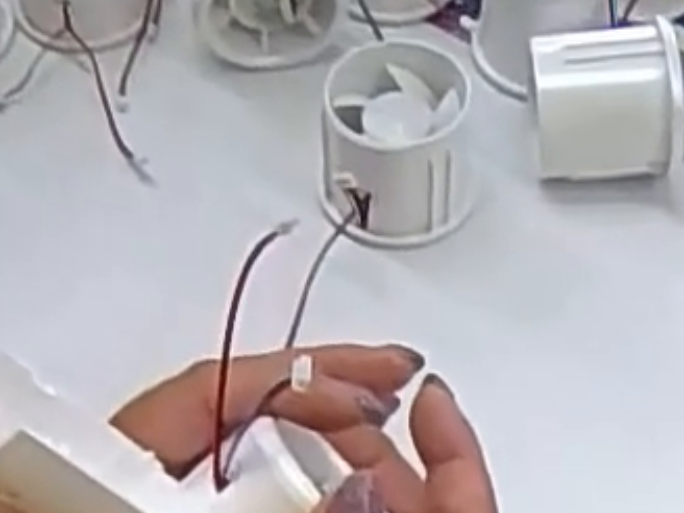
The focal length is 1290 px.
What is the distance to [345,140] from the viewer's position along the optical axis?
433 millimetres

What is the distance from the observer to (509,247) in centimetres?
46.6

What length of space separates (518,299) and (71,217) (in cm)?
16.5

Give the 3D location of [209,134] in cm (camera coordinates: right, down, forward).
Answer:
(-4.9, -4.6, 49.2)

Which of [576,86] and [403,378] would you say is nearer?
[403,378]

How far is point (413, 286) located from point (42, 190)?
143 millimetres

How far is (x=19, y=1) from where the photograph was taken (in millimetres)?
531

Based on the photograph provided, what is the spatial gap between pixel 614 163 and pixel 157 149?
16.9 cm

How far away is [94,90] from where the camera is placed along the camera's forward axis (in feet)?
1.681

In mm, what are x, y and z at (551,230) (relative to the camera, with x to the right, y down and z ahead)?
(77, -10, 469)

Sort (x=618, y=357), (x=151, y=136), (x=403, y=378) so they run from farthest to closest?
(x=151, y=136) > (x=618, y=357) > (x=403, y=378)

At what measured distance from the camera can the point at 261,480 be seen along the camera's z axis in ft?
1.029

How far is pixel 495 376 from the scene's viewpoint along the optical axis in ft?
1.442

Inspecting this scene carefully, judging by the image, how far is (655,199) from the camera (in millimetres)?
468

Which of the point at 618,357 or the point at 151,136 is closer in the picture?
the point at 618,357

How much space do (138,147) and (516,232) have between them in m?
0.145

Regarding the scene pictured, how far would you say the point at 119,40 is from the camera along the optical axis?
1.685ft

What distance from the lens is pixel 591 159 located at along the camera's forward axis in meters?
0.461

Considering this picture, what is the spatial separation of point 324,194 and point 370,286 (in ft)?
0.129

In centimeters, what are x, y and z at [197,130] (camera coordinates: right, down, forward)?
(-5.4, -4.7, 49.3)

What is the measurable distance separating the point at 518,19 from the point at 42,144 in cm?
18.6

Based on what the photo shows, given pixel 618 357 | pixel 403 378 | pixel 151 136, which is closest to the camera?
pixel 403 378
